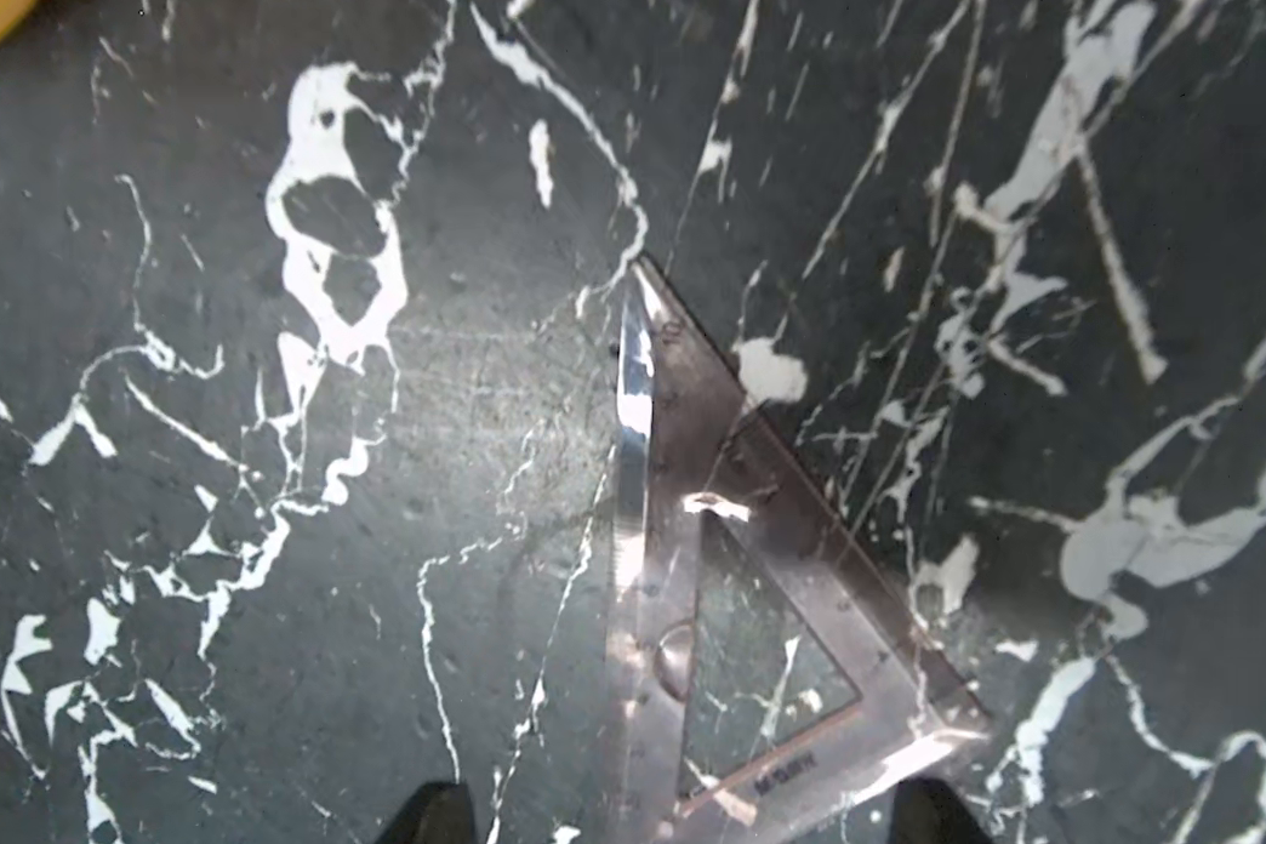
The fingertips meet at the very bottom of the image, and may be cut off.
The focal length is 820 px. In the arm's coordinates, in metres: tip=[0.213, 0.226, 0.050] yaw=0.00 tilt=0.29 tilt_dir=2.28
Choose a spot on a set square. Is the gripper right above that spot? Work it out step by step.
Set square: pixel (648, 526)
Spot straight below the gripper: (738, 631)
Error right in the image ≈ -0.014 m
Error up in the image ≈ 0.016 m
Image right, in the arm's axes = (cos(yaw), sin(yaw)) = (cos(0.00), sin(0.00)) = (1.000, 0.000)
Image up, in the arm's axes = (-sin(yaw), cos(yaw)) = (0.000, 1.000)
Move = error right × image right + error up × image up = -0.014 × (1.000, 0.000) + 0.016 × (0.000, 1.000) = (-0.014, 0.016) m
New position = tip + move = (0.213, 0.226) + (-0.014, 0.016) = (0.199, 0.242) m
Distance to move = √((-0.014)² + 0.016²) = 0.021 m
Lined up (within 0.02 m)? 0.021 ≥ 0.02, so no
